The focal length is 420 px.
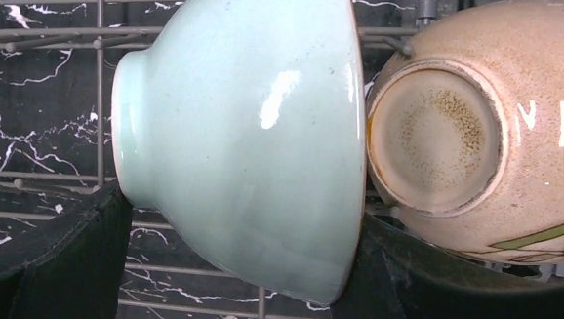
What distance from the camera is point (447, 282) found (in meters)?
0.070

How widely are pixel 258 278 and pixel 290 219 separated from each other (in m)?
0.027

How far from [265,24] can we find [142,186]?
0.057 m

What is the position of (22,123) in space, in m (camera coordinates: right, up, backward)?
(-0.197, 0.027, -0.298)

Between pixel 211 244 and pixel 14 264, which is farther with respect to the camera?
pixel 211 244

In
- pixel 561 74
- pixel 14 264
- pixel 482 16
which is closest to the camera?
pixel 14 264

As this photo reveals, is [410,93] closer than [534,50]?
No

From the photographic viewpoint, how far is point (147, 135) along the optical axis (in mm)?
110

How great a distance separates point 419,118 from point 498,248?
5.6 centimetres

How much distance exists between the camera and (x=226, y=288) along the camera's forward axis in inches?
12.05

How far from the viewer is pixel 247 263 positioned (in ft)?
0.367

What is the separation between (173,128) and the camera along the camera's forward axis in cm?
10.4

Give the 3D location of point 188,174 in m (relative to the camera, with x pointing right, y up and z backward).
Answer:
(-0.023, -0.004, -0.103)

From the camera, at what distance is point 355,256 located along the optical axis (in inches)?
4.19

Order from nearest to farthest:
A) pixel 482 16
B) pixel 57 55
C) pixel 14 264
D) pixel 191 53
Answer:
pixel 14 264, pixel 191 53, pixel 482 16, pixel 57 55

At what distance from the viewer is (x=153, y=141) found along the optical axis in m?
0.108

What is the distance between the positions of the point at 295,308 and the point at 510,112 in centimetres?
21.1

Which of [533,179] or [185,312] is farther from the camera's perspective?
[185,312]

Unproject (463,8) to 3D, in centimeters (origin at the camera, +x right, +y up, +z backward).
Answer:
(11.6, 9.8, -28.2)

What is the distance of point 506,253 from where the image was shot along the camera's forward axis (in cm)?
16.8

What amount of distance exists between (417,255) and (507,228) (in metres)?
0.087

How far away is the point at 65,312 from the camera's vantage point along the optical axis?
0.276ft
